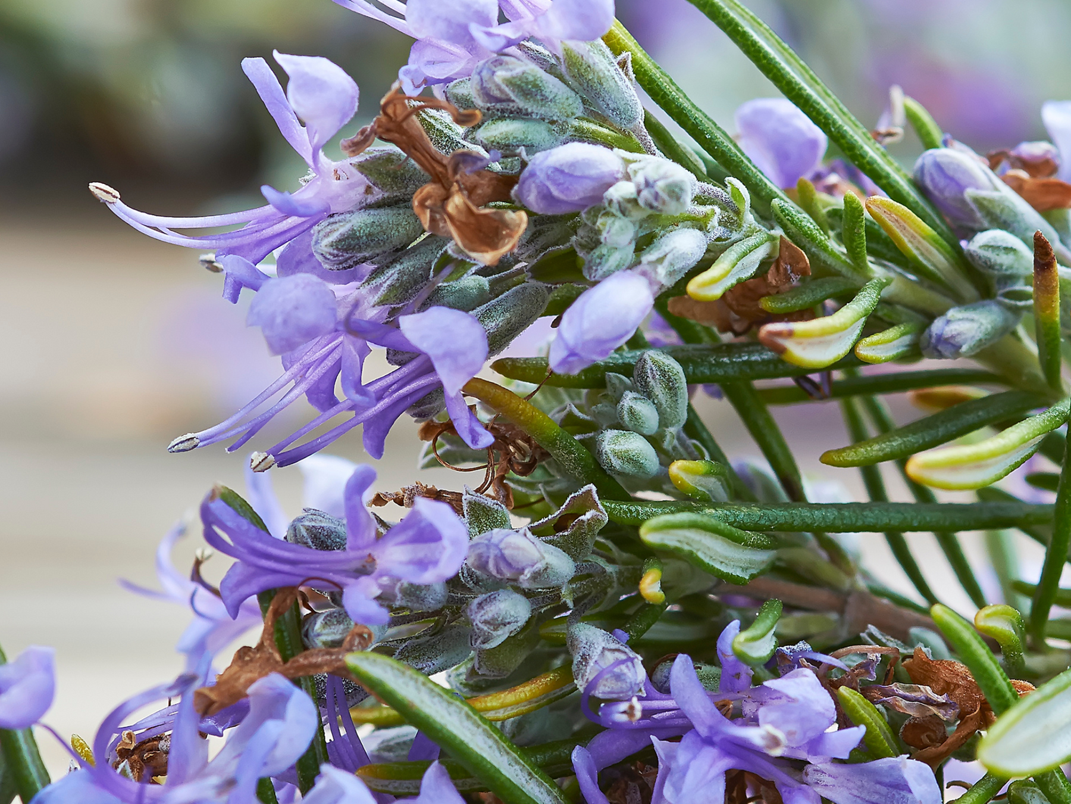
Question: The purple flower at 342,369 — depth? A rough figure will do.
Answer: 15 cm.

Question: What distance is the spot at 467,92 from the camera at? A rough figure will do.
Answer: 14 cm.

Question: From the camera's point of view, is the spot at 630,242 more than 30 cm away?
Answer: No.

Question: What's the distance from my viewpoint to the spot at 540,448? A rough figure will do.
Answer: 15 cm.

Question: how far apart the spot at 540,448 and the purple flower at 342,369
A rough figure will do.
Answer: 1 cm.

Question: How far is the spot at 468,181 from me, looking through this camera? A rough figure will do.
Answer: 14 cm.

